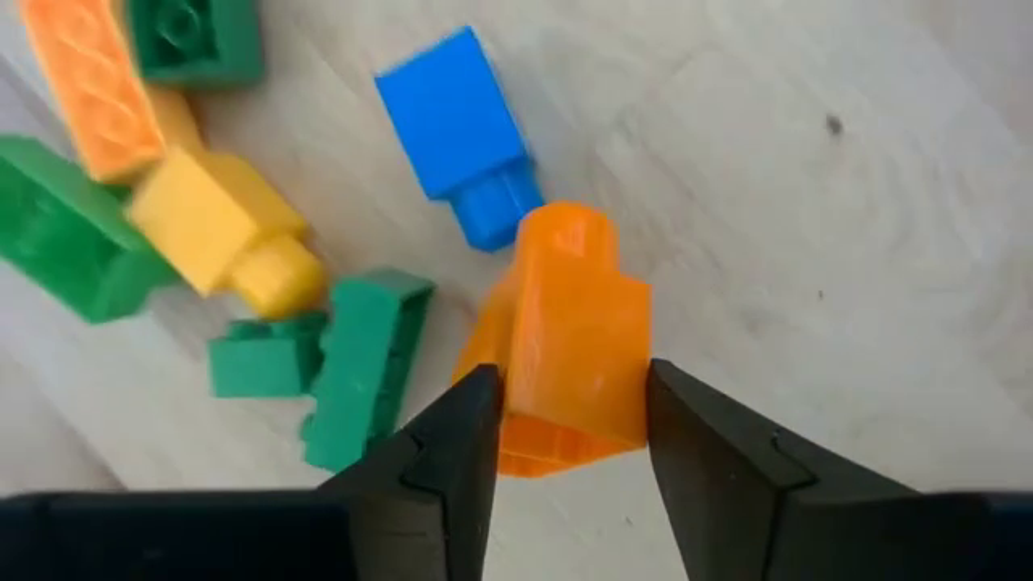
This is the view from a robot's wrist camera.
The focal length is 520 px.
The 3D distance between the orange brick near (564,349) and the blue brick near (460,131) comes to 3 inches.
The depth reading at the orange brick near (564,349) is 4 inches.
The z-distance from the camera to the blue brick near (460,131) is 6 inches.
